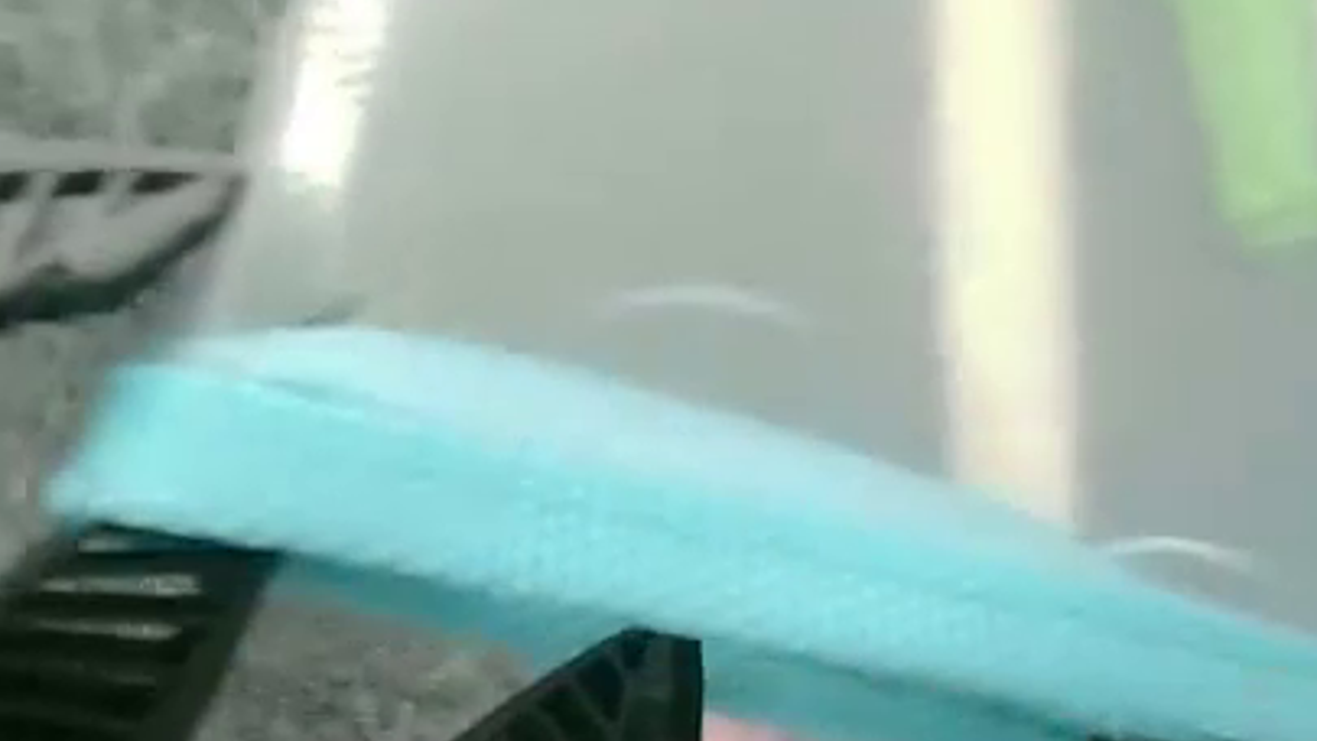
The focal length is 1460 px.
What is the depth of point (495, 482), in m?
0.123
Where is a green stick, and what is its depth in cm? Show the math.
Position in the image: (1247, 27)
Edges: (1182, 44), (1315, 11)
Size in the image = √((1315 − 1182)² + (44 − 11)²) = 137 px
Physical size ≈ 1.8 cm
Distance from the camera = focal length × physical size / size in the image = 1460 × 1.8 / 137 = 19.2 cm
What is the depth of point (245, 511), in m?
0.120
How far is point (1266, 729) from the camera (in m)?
0.117
